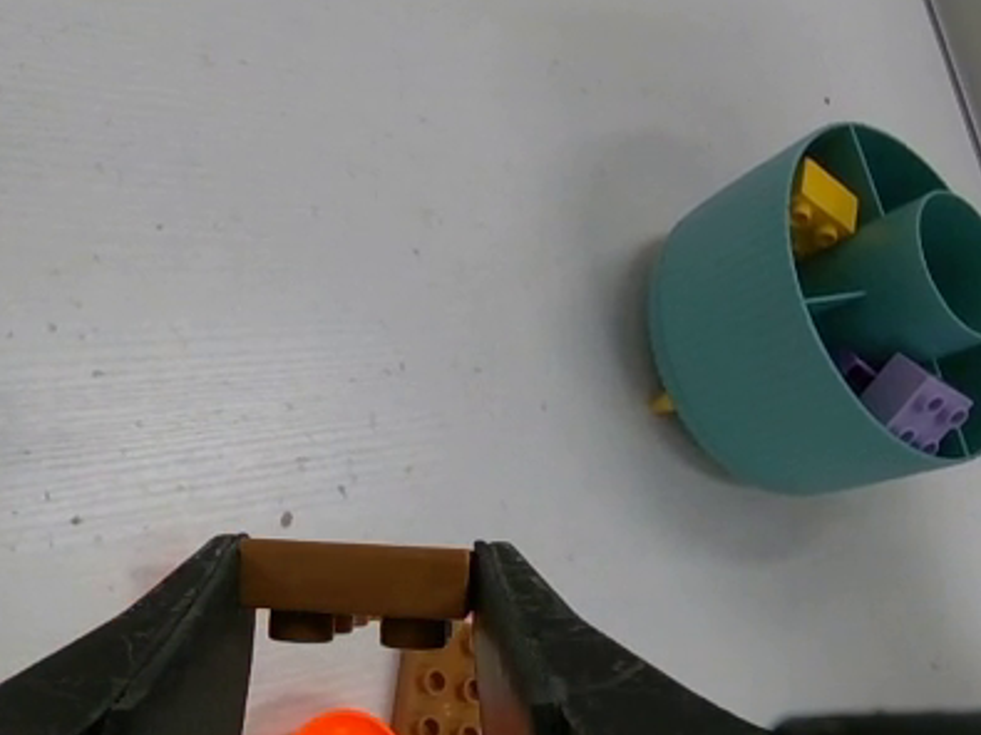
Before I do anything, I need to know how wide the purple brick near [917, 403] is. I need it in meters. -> Maybe 0.034 meters.
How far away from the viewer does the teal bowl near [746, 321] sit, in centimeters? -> That's 36.4 centimeters.
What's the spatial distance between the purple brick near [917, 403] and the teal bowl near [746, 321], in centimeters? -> My estimate is 6.8 centimeters.
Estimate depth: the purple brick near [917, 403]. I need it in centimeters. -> 35.4 centimeters.
